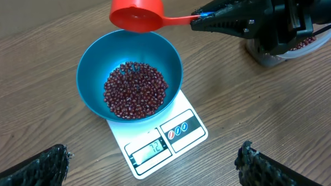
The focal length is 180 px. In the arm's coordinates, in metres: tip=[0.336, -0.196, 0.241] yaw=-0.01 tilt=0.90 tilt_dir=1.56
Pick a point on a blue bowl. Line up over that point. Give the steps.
Blue bowl: at (130, 74)
Going straight down, the gripper lands at: (153, 170)
Offset right in the picture ~ -0.048 m
Offset up in the picture ~ 0.166 m
Picture right, in the arm's axes = (cos(yaw), sin(yaw)) = (cos(-0.01), sin(-0.01)) = (1.000, -0.010)
Picture up, in the arm's axes = (-sin(yaw), cos(yaw)) = (0.010, 1.000)
Move = offset right * picture right + offset up * picture up = -0.048 * (1.000, -0.010) + 0.166 * (0.010, 1.000) = (-0.046, 0.166) m
New position = tip + move = (0.336, -0.196) + (-0.046, 0.166) = (0.290, -0.030) m
Distance to move = sqrt((-0.046)**2 + 0.166**2) = 0.172 m
Already lined up (within 0.02 m)? 0.172 >= 0.02, so no
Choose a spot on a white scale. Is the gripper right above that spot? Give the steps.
White scale: at (160, 140)
Going straight down, the gripper lands at: (153, 170)
Offset right in the picture ~ 0.012 m
Offset up in the picture ~ 0.048 m
Picture right, in the arm's axes = (cos(yaw), sin(yaw)) = (cos(-0.01), sin(-0.01)) = (1.000, -0.010)
Picture up, in the arm's axes = (-sin(yaw), cos(yaw)) = (0.010, 1.000)
Move = offset right * picture right + offset up * picture up = 0.012 * (1.000, -0.010) + 0.048 * (0.010, 1.000) = (0.012, 0.048) m
New position = tip + move = (0.336, -0.196) + (0.012, 0.048) = (0.348, -0.148) m
Distance to move = sqrt(0.012**2 + 0.048**2) = 0.049 m
Lined up (within 0.02 m)? 0.049 >= 0.02, so no
